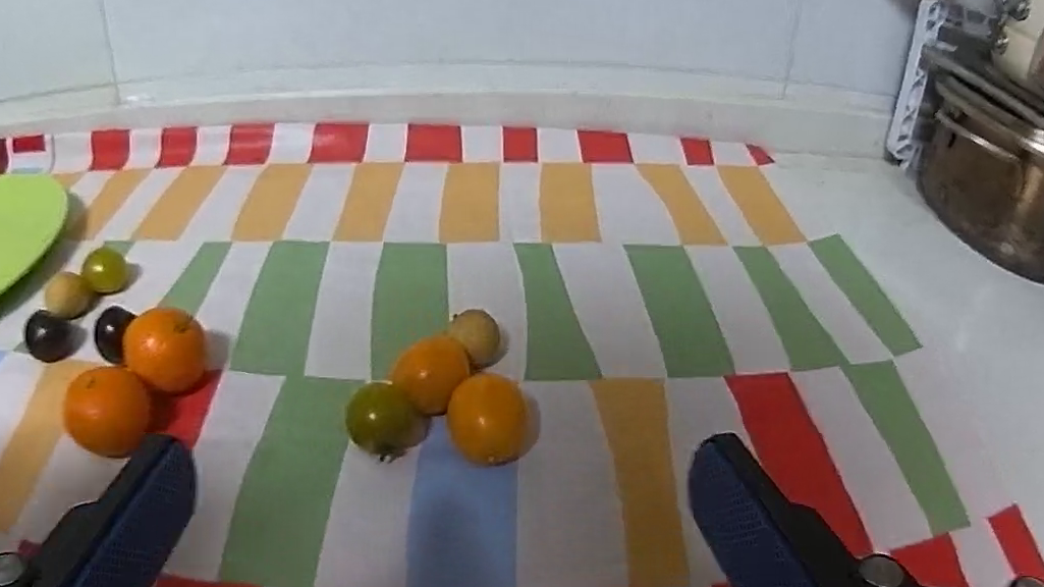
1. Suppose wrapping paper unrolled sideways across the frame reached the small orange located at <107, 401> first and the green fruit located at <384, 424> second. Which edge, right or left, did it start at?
left
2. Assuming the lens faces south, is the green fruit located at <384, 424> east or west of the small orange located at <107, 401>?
west
